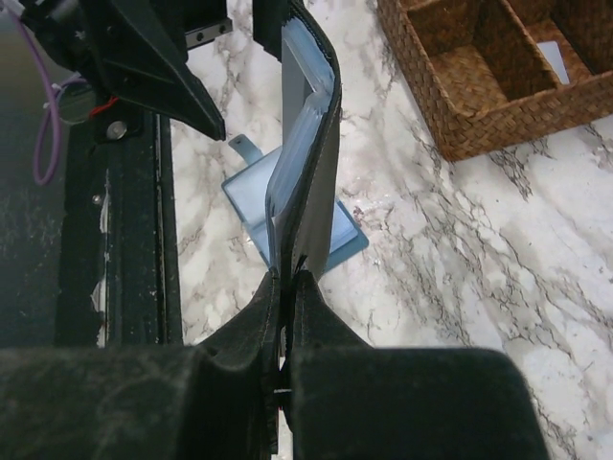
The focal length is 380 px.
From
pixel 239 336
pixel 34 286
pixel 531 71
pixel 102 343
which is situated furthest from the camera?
pixel 34 286

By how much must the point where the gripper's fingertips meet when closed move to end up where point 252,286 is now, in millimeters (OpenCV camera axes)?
(-55, 37, 249)

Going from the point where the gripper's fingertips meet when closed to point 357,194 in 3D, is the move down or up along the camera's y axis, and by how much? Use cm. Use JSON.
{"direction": "up", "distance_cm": 6.2}

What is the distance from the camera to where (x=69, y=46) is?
1.384 feet

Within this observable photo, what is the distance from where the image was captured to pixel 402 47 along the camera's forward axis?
1.395 feet

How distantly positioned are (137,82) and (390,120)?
0.971 feet

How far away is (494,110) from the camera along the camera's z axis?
333 millimetres

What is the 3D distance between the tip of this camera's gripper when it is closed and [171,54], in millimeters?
142

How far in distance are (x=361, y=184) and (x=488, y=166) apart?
0.443 ft

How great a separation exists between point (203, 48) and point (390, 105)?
0.959ft

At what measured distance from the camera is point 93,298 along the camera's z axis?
42.3 cm

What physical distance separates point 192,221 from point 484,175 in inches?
12.96

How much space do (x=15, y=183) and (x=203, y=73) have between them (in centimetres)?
30.0

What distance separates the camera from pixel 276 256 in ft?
0.388

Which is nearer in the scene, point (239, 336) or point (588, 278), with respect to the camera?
point (239, 336)

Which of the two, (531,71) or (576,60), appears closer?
(531,71)

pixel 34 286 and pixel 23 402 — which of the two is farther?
pixel 34 286

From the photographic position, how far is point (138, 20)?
0.624 feet

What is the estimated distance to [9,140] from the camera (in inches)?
21.42

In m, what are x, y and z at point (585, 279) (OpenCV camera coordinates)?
(0.254, 0.043, 0.342)

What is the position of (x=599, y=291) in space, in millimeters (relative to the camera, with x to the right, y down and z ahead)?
(262, 54, 336)

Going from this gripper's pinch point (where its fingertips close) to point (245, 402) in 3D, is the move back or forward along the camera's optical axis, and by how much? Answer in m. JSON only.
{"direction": "back", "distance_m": 0.090}

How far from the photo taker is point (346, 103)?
1.512 feet

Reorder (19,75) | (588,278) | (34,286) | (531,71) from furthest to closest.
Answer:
(19,75), (34,286), (531,71), (588,278)

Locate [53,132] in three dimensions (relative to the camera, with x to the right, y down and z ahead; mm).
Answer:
(-362, -141, 524)

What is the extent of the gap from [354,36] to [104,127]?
361mm

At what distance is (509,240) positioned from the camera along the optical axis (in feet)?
1.204
